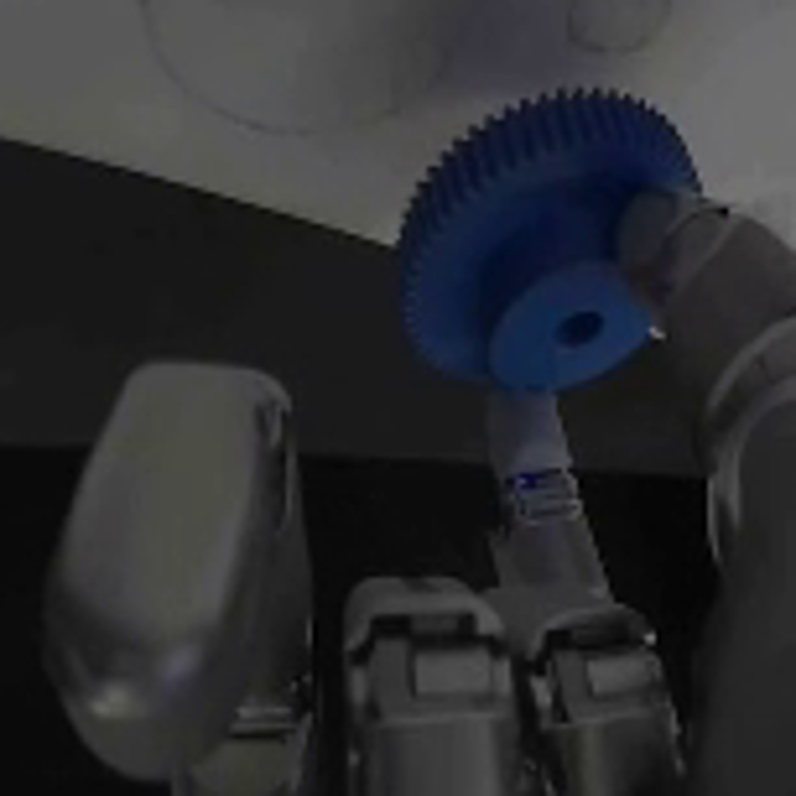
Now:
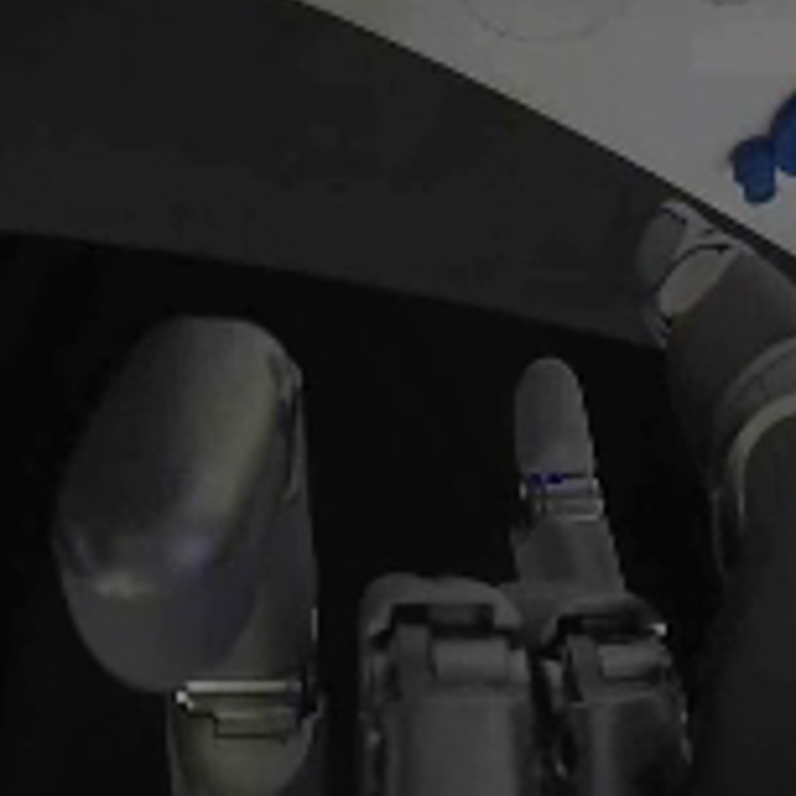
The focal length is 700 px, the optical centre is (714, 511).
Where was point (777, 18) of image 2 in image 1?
[688, 69]
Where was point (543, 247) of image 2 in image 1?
[392, 391]
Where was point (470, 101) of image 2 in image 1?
[241, 225]
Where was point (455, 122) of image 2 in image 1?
[227, 255]
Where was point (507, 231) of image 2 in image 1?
[339, 379]
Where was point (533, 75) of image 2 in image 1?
[318, 183]
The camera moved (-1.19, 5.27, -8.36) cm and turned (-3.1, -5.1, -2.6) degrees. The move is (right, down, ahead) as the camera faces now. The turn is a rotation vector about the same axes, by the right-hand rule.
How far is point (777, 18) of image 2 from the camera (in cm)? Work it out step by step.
Match in image 1: (688, 69)
Lens distortion: too large to triangulate
Depth by eye ≈ 23.9 cm
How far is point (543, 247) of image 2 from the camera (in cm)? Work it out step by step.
Match in image 1: (392, 391)
Lens distortion: too large to triangulate
Depth by eye ≈ 34.6 cm
